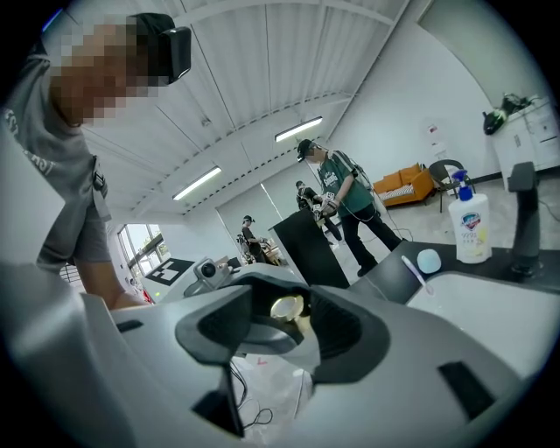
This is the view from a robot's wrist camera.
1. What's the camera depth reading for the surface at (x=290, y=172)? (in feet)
approximately 14.0 feet
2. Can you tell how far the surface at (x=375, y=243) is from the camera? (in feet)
approximately 6.0 feet
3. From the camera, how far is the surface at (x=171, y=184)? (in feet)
approximately 6.8 feet
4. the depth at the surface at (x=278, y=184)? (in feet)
approximately 14.0 feet
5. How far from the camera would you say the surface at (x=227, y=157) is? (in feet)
approximately 8.6 feet
